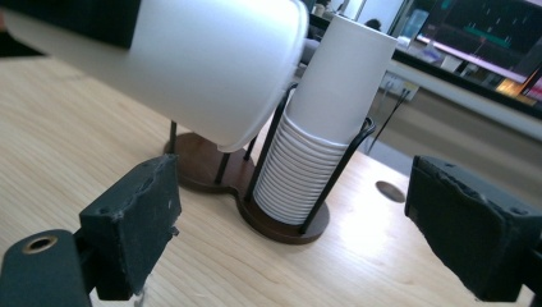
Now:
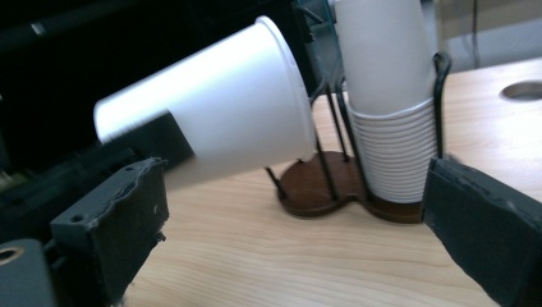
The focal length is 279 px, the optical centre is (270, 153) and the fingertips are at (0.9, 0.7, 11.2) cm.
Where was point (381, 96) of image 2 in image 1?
[315, 117]
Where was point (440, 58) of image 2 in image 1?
[369, 122]
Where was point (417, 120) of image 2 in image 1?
[327, 155]
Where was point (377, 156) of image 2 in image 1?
[278, 165]
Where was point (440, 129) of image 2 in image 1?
[336, 176]
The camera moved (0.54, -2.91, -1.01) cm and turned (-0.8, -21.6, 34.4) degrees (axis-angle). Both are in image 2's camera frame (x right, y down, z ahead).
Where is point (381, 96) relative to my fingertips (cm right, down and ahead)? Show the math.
Match in image 1: (315, 117)
Lens distortion: small
With the camera's turn undone = (315, 117) rotated by (0.8, 21.6, -34.4) degrees = (394, 53)
Shift in y = 53 - 96 = -43 px
Pixels from centre = 53 - 153 = -100 px
Depth = (focal length * move down - pixels from centre * move ahead) / shift = (279 * (-2.91) - (-100) * (-1.01)) / (-43) = (-811.89 - 101) / (-43) = -912.89 / (-43) = 21.2 cm
Right of the camera = (x - centre x) * depth / focal length = (381 - 270) * 21.2 / 279 = 8.4 cm
Down from the camera = (y - centre y) * depth / focal length = (96 - 153) * 21.2 / 279 = -4.3 cm
From the fingertips = (right, down, depth) - fingertips = (8.4, -4.3, 21.2) - (0.9, 0.7, 11.2) = (7.5, -5.0, 10.0) cm
Between the fingers? no
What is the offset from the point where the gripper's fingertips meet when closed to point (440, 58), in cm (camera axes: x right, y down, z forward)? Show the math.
Match in image 1: (369, 122)
Lens distortion: small
With the camera's turn undone = (369, 122) rotated by (0.8, 21.6, -34.4) degrees = (458, 14)
Shift in y = 14 - 58 = -44 px
Pixels from centre = 14 - 153 = -139 px
Depth = (focal length * move down - pixels from centre * move ahead) / shift = (279 * (-2.91) - (-139) * (-1.01)) / (-44) = (-811.89 - 140.39) / (-44) = -952.28 / (-44) = 21.6 cm
Right of the camera = (x - centre x) * depth / focal length = (440 - 270) * 21.6 / 279 = 13.2 cm
Down from the camera = (y - centre y) * depth / focal length = (58 - 153) * 21.6 / 279 = -7.4 cm
From the fingertips = (right, down, depth) - fingertips = (13.2, -7.4, 21.6) - (0.9, 0.7, 11.2) = (12.3, -8.1, 10.4) cm
Between the fingers? no
